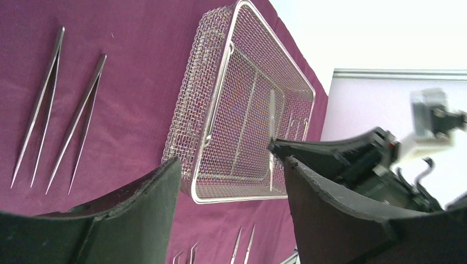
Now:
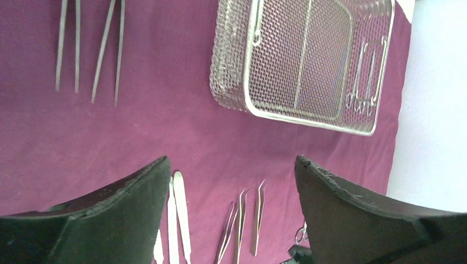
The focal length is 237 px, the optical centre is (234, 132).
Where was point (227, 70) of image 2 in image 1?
hidden
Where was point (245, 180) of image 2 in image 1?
[180, 243]
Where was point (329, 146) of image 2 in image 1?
[255, 204]
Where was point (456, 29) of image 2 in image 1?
[356, 107]
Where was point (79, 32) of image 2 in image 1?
[45, 131]
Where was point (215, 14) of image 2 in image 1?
[173, 103]
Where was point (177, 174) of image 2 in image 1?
hidden
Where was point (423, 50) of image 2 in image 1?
[335, 118]
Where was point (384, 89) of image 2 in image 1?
hidden
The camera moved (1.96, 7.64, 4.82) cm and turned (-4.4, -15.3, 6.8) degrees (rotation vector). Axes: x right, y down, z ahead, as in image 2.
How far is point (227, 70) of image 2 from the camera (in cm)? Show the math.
Same point in image 1: hidden, so can't triangulate
Depth ≈ 23.3 cm
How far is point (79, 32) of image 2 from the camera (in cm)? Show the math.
Same point in image 1: (45, 131)
Lens distortion: small
Corrected for the turn = (45, 131) rotated by (4.4, 15.3, -6.8) degrees = (132, 130)
Parallax in y = 130 − 32 = 98 px
Pixels from centre = 130 − 132 = -2 px
Depth = (focal length × move down − pixels from centre × move ahead) ÷ parallax = (237 × 7.64 − (-2) × 4.82) ÷ 98 = (1810.68 − (-9.64)) ÷ 98 = 1820.32 ÷ 98 = 18.6 cm
